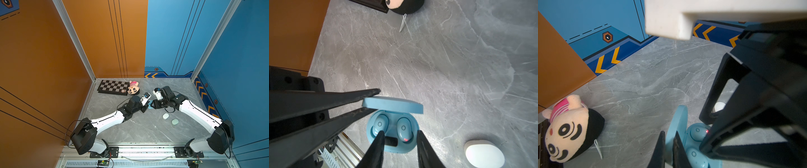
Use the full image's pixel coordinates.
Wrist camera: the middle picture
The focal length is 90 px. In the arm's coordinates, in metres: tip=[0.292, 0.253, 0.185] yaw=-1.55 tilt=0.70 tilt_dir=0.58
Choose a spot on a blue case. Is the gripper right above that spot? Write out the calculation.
Blue case: at (400, 149)
Spot straight below the gripper: (400, 134)
Gap right in the image ≈ -0.001 m
Gap up in the image ≈ -0.016 m
Image right, in the arm's axes = (cos(yaw), sin(yaw)) = (cos(-1.55), sin(-1.55)) = (0.021, -1.000)
Image up, in the arm's axes = (-sin(yaw), cos(yaw)) = (1.000, 0.021)
Move = gap right × image right + gap up × image up = -0.001 × (0.021, -1.000) + (-0.016) × (1.000, 0.021) = (-0.016, 0.001) m
Target = tip + move = (0.292, 0.253) + (-0.016, 0.001) = (0.276, 0.254) m
Length of the move = √((-0.016)² + 0.001²) = 0.016 m
Lined up (within 0.02 m)? 0.016 < 0.02, so yes
